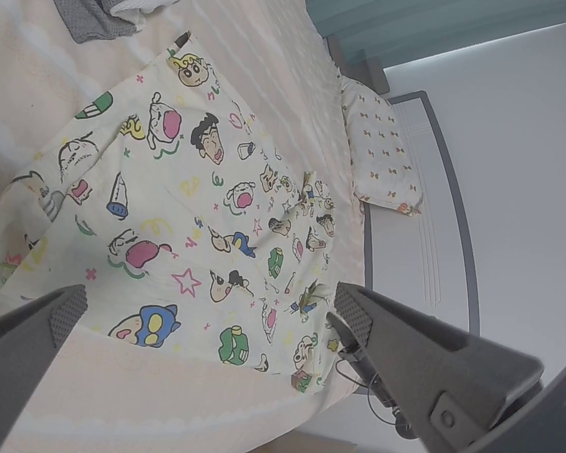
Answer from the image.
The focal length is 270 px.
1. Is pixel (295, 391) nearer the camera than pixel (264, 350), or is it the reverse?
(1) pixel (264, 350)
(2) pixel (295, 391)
(1)
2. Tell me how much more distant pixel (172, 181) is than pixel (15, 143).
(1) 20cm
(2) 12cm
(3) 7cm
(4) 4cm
(2)
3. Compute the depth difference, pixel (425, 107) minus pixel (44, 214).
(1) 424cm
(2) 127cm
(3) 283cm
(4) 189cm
(2)
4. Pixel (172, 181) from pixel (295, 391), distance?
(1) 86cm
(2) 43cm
(2)
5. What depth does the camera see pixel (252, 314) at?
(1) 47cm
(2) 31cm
(2)
